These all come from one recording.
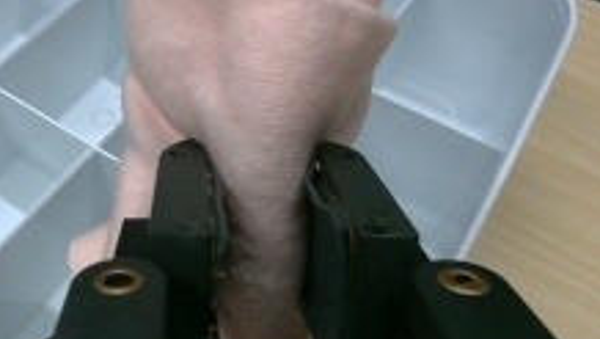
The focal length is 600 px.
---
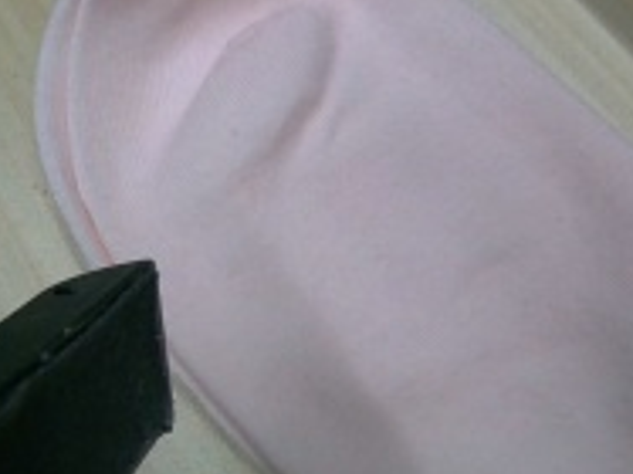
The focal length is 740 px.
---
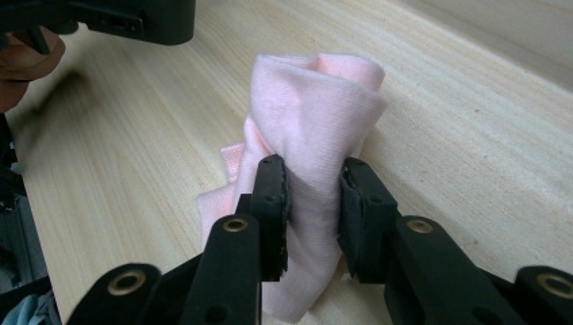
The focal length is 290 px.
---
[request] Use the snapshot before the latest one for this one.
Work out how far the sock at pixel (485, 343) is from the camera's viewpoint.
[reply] ~12.5 cm
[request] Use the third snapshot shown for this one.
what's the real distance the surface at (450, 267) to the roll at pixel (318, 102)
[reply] ~4.6 cm
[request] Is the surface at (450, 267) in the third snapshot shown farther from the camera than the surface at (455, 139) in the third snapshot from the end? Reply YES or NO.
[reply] NO
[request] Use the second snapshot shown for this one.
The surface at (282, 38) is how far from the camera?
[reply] ~15.5 cm
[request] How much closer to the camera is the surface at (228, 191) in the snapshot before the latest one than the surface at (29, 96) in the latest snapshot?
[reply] 7.3 cm
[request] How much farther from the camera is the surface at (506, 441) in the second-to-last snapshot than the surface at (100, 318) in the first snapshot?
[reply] 5.8 cm
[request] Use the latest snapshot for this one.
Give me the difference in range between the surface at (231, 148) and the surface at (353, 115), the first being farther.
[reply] ~5.3 cm
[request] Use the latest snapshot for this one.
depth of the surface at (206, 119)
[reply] ~15.1 cm
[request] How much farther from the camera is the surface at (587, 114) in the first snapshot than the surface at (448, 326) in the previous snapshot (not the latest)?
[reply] 18.6 cm
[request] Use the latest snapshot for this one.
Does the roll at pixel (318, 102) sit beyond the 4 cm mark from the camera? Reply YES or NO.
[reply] YES
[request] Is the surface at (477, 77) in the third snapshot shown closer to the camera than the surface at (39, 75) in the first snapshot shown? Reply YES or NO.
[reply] YES
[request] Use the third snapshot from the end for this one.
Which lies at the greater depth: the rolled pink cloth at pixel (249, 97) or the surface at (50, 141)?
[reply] the surface at (50, 141)
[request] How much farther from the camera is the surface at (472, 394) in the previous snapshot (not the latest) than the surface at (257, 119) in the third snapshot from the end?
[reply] 3.3 cm
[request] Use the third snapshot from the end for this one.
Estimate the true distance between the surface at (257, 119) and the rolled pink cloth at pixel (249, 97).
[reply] ~0.4 cm
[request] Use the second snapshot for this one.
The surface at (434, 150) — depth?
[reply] ~13.9 cm
